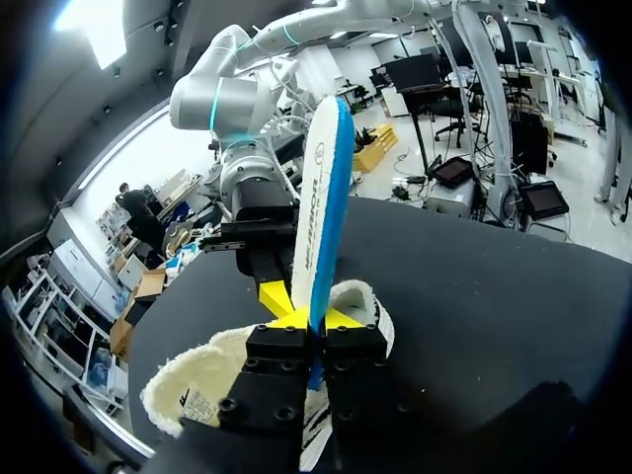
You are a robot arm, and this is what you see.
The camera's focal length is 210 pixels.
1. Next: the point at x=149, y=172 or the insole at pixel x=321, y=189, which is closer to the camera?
The insole at pixel x=321, y=189
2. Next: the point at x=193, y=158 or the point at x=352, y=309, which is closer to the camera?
The point at x=352, y=309
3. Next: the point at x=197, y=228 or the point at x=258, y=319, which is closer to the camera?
The point at x=258, y=319
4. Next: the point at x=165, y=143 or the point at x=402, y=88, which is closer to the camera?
The point at x=402, y=88
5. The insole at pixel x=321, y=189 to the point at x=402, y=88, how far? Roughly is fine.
1.6 m
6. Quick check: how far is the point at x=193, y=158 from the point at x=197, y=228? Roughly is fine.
3.4 m
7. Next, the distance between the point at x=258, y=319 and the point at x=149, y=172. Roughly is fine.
4.7 m
